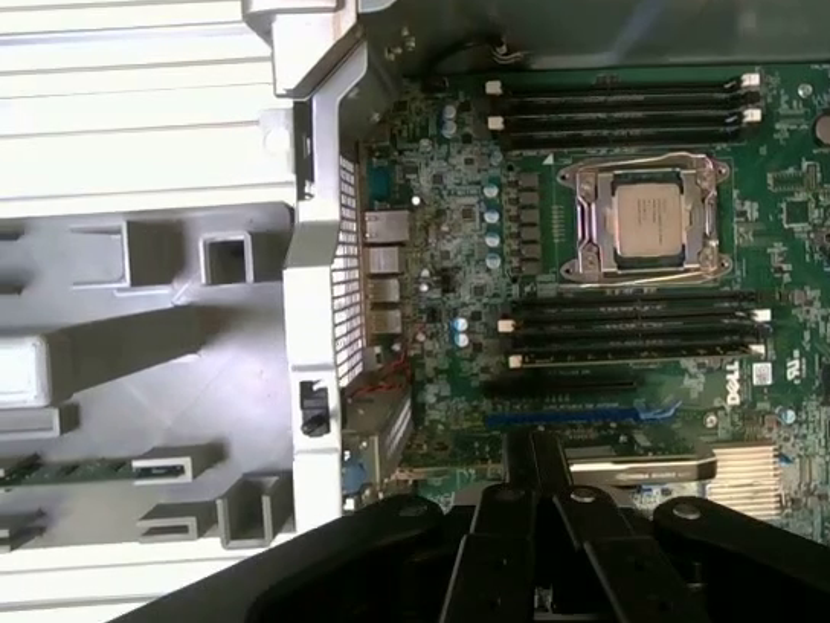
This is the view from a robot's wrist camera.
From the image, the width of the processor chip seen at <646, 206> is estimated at 3.7 cm.
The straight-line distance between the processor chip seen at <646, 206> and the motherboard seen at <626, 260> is 3.3 cm.
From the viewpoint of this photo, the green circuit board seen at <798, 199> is 35.5 cm away.
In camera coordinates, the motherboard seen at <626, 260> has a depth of 35.2 cm.
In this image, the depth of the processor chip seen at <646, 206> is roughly 35.0 cm.
